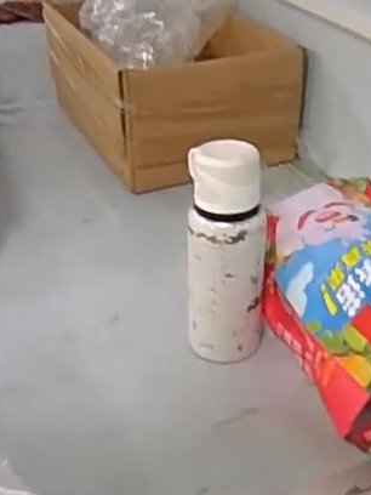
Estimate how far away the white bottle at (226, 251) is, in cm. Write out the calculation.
Edge pixels: (226, 139), (226, 362)
Physical size ≈ 22.3 cm
Size in pixels = 362 − 139 = 223 px
Focal length ≈ 690 px
Depth = focal length × physical size / size in pixels = 690 × 22.3 / 223 = 69.0 cm
